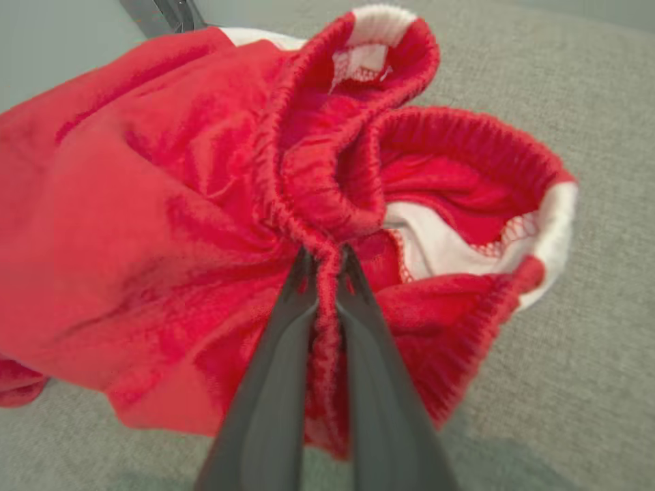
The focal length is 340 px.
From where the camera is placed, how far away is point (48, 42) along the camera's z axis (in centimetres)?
40.0

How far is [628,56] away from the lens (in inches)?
5.64

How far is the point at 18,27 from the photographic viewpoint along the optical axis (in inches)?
14.41

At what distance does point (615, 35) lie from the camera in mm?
150

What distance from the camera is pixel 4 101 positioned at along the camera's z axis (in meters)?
0.38

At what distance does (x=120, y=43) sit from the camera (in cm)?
47.7

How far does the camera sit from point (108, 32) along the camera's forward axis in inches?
18.10

